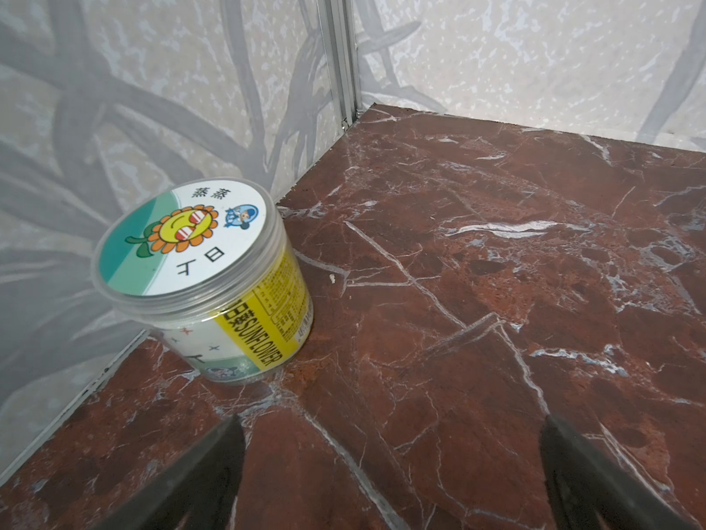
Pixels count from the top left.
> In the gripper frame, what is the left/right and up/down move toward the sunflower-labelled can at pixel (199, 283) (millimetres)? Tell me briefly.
Shift 80 mm to the left and 25 mm up.
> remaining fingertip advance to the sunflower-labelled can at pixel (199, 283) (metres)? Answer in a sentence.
Measured along the approach axis, the fingertips are short of the sunflower-labelled can at pixel (199, 283) by 0.046 m.
